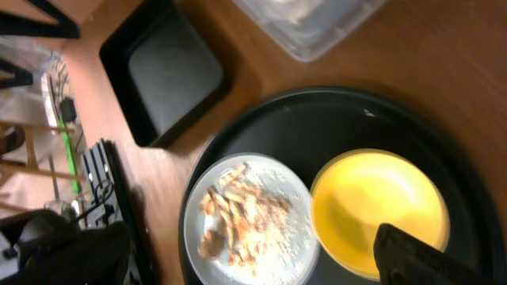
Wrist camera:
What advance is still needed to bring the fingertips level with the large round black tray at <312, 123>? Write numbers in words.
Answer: twenty-four centimetres
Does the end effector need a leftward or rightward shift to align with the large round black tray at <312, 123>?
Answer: right
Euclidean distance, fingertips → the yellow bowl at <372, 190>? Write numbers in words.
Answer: twenty-two centimetres
